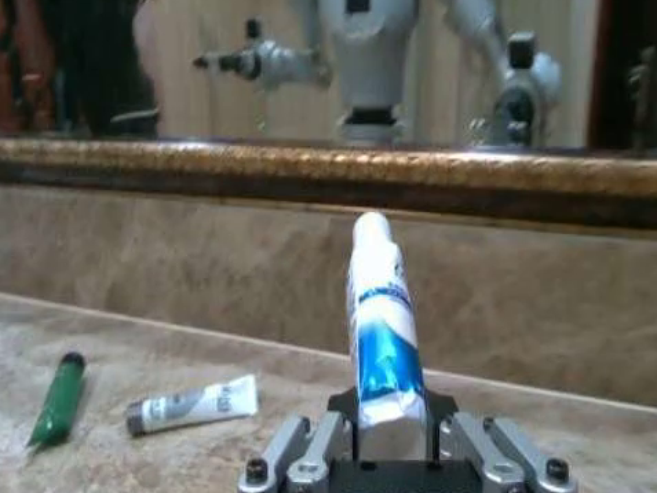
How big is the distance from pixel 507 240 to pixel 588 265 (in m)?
0.07

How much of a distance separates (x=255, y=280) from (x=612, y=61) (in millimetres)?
1289

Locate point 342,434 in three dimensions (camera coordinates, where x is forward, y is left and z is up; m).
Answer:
(0.165, -0.005, -0.052)

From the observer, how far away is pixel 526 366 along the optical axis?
0.43 m

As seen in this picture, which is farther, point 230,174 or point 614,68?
point 614,68

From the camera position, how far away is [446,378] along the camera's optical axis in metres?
0.46

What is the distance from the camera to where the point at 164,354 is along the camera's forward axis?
0.54m

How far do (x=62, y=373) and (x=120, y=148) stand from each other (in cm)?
20.0

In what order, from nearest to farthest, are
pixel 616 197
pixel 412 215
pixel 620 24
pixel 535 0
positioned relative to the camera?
pixel 616 197, pixel 412 215, pixel 620 24, pixel 535 0

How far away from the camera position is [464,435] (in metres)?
0.15

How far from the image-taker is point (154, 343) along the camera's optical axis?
56.5cm

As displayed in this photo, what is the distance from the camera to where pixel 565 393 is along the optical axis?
0.42m

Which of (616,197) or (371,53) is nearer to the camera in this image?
(616,197)

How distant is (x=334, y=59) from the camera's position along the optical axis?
4.434 ft

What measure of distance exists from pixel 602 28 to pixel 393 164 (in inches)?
48.37

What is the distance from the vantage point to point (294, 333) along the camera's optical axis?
52.6cm

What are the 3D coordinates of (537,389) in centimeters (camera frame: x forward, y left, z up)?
(42.9, -21.0, -10.7)
